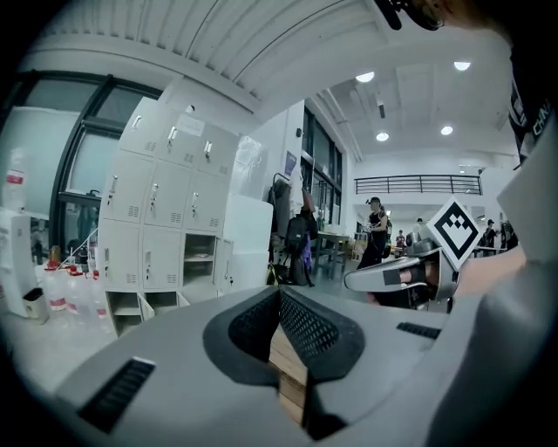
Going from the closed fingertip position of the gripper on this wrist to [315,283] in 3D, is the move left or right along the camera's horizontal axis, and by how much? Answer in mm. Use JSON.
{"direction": "right", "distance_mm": 575}

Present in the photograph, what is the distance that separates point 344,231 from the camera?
2235mm

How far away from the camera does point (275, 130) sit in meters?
2.13

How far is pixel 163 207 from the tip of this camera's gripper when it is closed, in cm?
105.3

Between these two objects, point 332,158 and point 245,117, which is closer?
point 245,117

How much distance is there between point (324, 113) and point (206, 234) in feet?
17.44

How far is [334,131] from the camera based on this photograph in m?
4.39

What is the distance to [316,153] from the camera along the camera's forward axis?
3.96m

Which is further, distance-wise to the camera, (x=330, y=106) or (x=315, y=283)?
(x=330, y=106)

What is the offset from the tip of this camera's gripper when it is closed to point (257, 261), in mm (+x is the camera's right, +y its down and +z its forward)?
(-216, 346, 1194)

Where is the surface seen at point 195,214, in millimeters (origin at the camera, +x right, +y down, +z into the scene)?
(-641, -61, 933)

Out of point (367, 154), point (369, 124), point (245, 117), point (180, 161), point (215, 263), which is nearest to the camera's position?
point (180, 161)

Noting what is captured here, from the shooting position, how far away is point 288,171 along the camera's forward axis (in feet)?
7.85

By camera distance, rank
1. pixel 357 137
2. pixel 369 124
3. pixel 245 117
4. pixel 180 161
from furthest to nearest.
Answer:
1. pixel 357 137
2. pixel 369 124
3. pixel 245 117
4. pixel 180 161

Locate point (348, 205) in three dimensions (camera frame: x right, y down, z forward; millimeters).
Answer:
(3108, -738, 5441)

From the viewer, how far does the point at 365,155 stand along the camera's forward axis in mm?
6039

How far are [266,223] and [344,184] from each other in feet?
17.45

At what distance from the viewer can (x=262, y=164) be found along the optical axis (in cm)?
149.1

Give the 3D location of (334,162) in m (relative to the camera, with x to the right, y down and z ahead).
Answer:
(2.326, -2.463, 4.972)

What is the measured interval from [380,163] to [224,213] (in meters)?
7.78

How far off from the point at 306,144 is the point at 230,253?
388.8cm

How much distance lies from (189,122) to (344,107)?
5533mm

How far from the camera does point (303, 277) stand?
178.4 cm

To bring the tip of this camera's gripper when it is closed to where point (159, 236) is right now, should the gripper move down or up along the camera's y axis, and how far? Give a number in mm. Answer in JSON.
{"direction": "down", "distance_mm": 45}

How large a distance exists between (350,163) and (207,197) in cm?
669.4

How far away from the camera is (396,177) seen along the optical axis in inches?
194.21

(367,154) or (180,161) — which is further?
(367,154)
